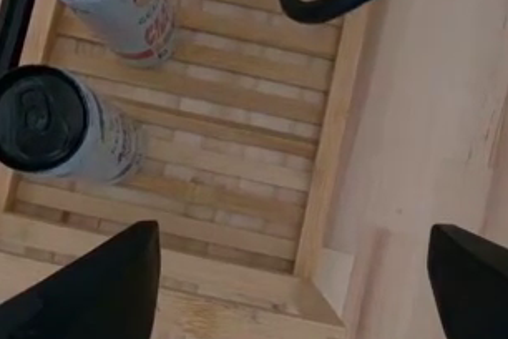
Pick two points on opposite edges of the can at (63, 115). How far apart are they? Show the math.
Actual size ≈ 5.2 cm
Endpoints: (56, 177), (68, 73)
Size in pixels = sqrt((68 - 56)^2 + (177 - 73)^2) = 105 px
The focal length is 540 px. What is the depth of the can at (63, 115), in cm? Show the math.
Distance from the camera = focal length * actual size / size in pixels = 540 * 5.2 / 105 = 26.7 cm
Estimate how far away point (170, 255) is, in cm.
40.5
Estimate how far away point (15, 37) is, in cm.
41.6
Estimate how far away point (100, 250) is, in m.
0.09
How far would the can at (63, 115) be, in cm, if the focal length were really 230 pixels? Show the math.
Distance from the camera = focal length * actual size / size in pixels = 230 * 5.2 / 105 = 11.4 cm
